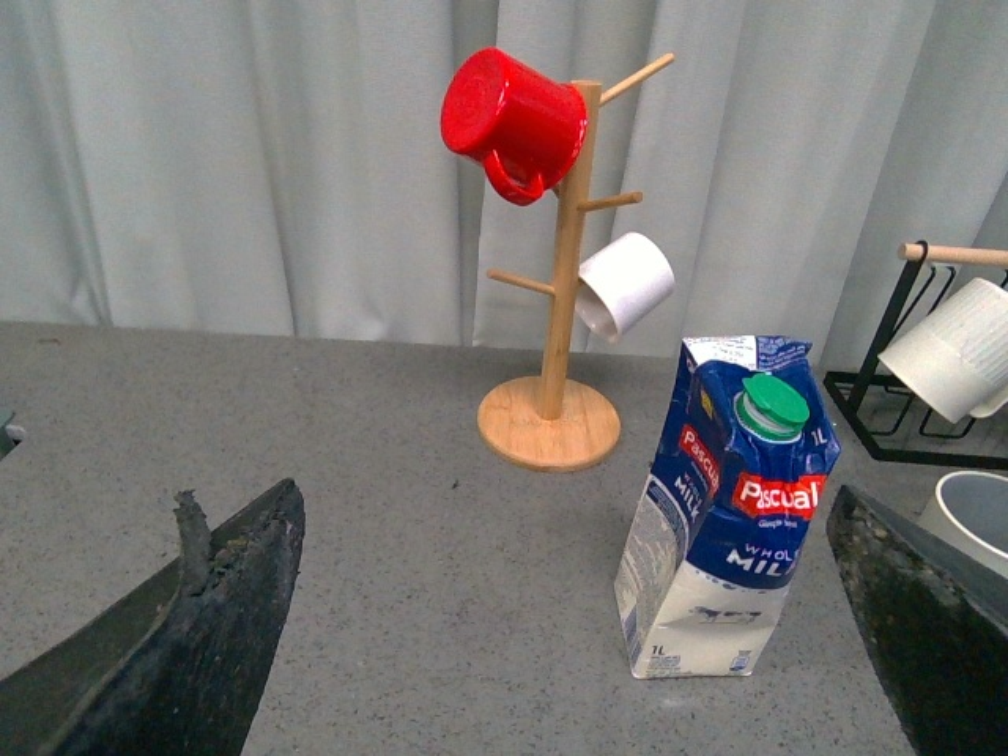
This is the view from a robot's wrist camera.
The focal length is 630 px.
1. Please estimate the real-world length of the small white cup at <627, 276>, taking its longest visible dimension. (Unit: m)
0.089 m
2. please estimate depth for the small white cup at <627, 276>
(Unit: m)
0.499 m
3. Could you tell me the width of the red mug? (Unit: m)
0.093 m
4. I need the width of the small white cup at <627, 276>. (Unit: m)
0.061 m
